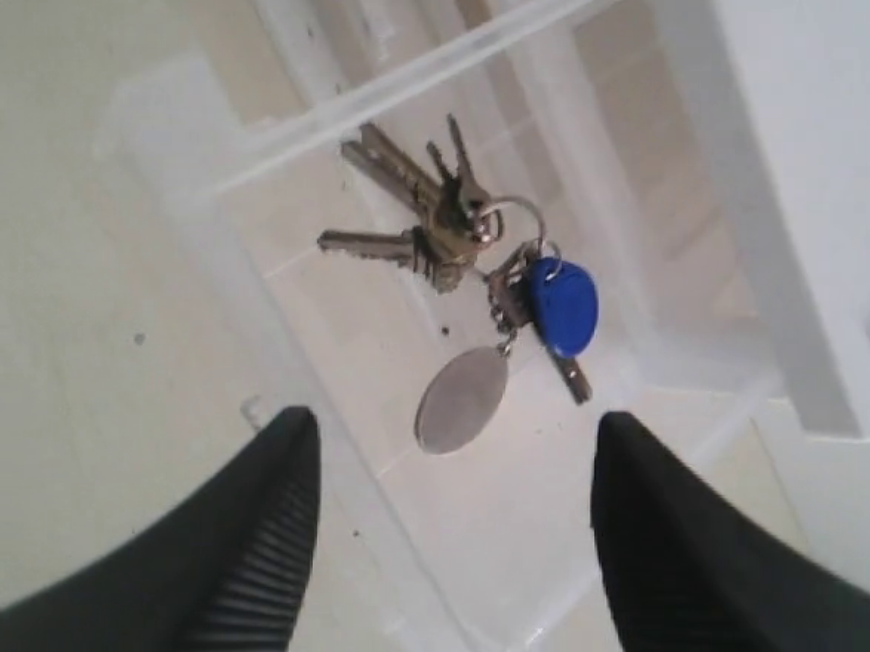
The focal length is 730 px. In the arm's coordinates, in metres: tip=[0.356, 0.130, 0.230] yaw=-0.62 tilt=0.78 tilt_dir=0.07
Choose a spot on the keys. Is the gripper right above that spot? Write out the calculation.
Keys: at (430, 221)
Spot straight below the gripper: (116, 382)
Offset right in the image ≈ 0.049 m
Offset up in the image ≈ 0.056 m
Image right, in the arm's axes = (cos(yaw), sin(yaw)) = (cos(-0.62), sin(-0.62)) = (0.814, -0.581)
Image up, in the arm's axes = (-sin(yaw), cos(yaw)) = (0.581, 0.814)
Move = offset right · image right + offset up · image up = 0.049 · (0.814, -0.581) + 0.056 · (0.581, 0.814) = (0.072, 0.017) m
Target = tip + move = (0.356, 0.130) + (0.072, 0.017) = (0.428, 0.147) m
Distance to move = √(0.072² + 0.017²) = 0.074 m
Lined up (within 0.02 m)? 0.074 ≥ 0.02, so no
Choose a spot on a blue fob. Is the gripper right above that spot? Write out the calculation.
Blue fob: at (563, 307)
Spot straight below the gripper: (116, 382)
Offset right in the image ≈ 0.099 m
Offset up in the image ≈ 0.031 m
Image right, in the arm's axes = (cos(yaw), sin(yaw)) = (cos(-0.62), sin(-0.62)) = (0.814, -0.581)
Image up, in the arm's axes = (-sin(yaw), cos(yaw)) = (0.581, 0.814)
Move = offset right · image right + offset up · image up = 0.099 · (0.814, -0.581) + 0.031 · (0.581, 0.814) = (0.099, -0.032) m
Target = tip + move = (0.356, 0.130) + (0.099, -0.032) = (0.455, 0.098) m
Distance to move = √(0.099² + (-0.032)²) = 0.104 m
Lined up (within 0.02 m)? 0.104 ≥ 0.02, so no
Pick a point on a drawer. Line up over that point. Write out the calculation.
Drawer: at (491, 519)
Spot straight below the gripper: (116, 382)
Offset right in the image ≈ 0.200 m
Offset up in the image ≈ -0.080 m
Image right, in the arm's axes = (cos(yaw), sin(yaw)) = (cos(-0.62), sin(-0.62)) = (0.814, -0.581)
Image up, in the arm's axes = (-sin(yaw), cos(yaw)) = (0.581, 0.814)
Move = offset right · image right + offset up · image up = 0.200 · (0.814, -0.581) + (-0.080) · (0.581, 0.814) = (0.116, -0.181) m
Target = tip + move = (0.356, 0.130) + (0.116, -0.181) = (0.472, -0.051) m
Distance to move = √(0.116² + (-0.181)²) = 0.215 m
Already lined up (within 0.02 m)? 0.215 ≥ 0.02, so no
